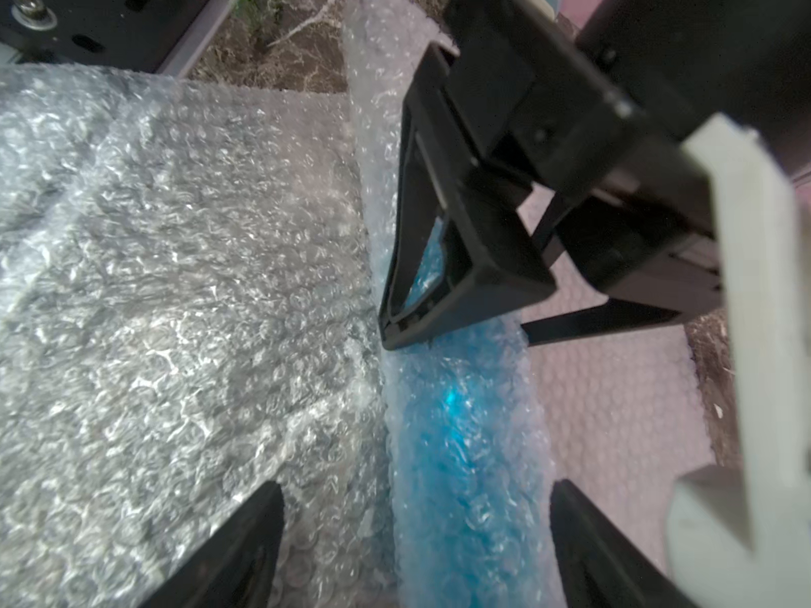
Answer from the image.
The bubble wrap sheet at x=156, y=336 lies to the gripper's left.
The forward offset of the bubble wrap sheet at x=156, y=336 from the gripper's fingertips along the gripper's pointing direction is 4.7 cm.
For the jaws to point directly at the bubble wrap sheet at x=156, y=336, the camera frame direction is up.
